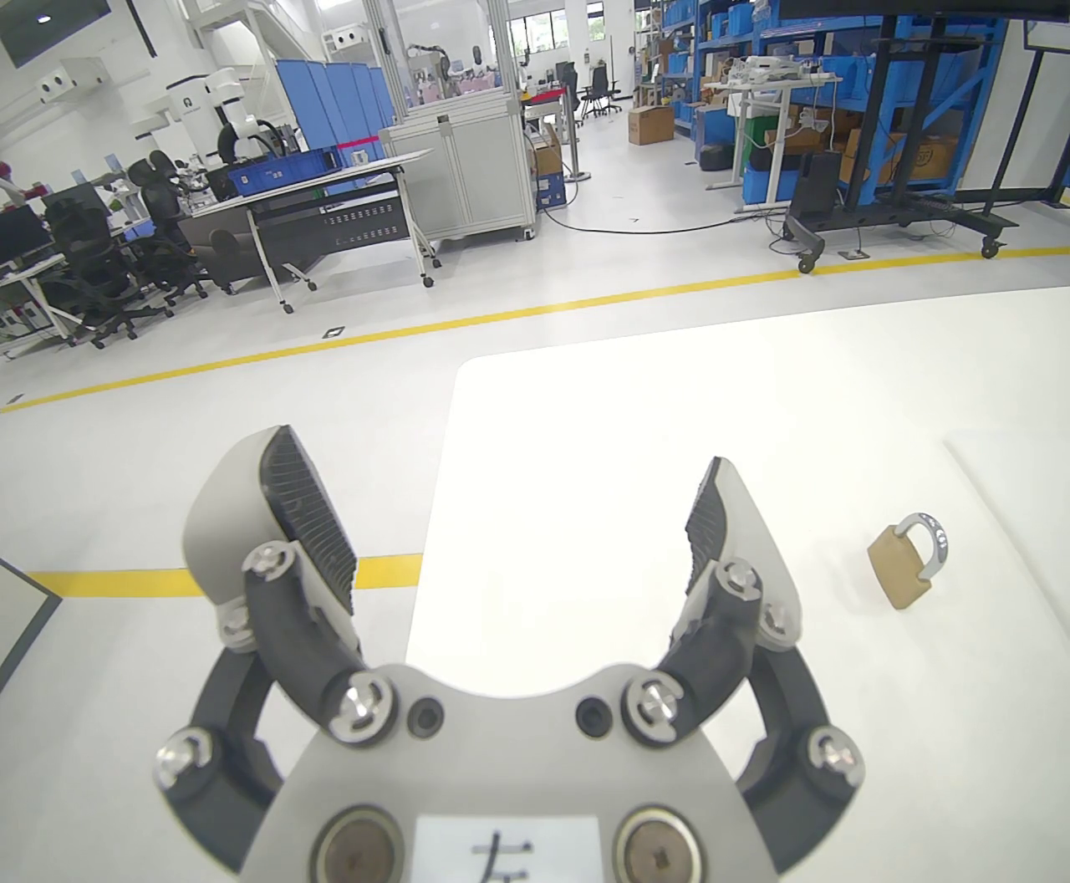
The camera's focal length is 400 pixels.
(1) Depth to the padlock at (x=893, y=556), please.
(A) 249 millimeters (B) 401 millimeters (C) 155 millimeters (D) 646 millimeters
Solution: A
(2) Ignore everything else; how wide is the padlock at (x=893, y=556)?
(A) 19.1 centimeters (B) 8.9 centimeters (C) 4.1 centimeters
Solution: C
